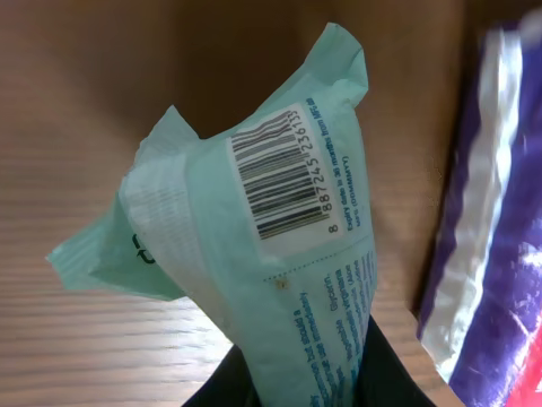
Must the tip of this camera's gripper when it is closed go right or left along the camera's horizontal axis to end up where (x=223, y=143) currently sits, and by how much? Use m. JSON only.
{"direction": "left", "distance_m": 0.017}

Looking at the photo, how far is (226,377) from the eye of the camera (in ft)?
0.208

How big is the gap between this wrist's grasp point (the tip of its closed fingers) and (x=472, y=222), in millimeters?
72

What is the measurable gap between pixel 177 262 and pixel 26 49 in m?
0.096

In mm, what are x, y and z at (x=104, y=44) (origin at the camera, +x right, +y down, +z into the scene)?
(-52, -50, 120)

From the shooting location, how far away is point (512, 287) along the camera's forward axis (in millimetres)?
111

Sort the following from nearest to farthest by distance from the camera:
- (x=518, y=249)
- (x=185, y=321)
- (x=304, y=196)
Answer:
(x=304, y=196) < (x=518, y=249) < (x=185, y=321)

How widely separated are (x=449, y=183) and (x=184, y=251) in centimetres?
12.0

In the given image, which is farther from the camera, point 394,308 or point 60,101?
point 394,308

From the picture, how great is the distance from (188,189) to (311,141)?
2.3cm

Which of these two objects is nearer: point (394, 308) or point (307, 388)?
point (307, 388)

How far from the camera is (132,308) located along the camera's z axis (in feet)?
0.489

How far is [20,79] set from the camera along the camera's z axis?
0.397ft

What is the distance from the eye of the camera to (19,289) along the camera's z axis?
0.142 metres

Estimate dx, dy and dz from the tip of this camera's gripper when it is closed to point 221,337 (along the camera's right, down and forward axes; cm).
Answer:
(-2.9, 2.3, 6.3)

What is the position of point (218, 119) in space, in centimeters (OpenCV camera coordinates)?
(-1.8, -2.9, 13.0)

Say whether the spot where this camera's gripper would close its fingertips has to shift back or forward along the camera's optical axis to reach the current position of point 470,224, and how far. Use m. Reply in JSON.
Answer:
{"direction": "forward", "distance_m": 0.027}

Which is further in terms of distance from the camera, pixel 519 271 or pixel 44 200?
pixel 44 200

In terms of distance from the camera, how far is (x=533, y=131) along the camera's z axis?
9.8 cm

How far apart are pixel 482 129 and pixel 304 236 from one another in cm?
8.7

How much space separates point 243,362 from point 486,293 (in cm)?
9.4

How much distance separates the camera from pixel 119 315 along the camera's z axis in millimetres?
150

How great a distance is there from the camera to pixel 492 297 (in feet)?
0.384

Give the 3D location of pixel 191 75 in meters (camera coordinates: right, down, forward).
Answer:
(-0.026, -0.043, 0.125)

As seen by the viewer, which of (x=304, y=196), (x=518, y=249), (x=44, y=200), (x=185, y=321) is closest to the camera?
(x=304, y=196)

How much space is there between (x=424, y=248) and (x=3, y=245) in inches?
6.31

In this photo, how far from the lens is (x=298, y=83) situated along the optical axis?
78 millimetres
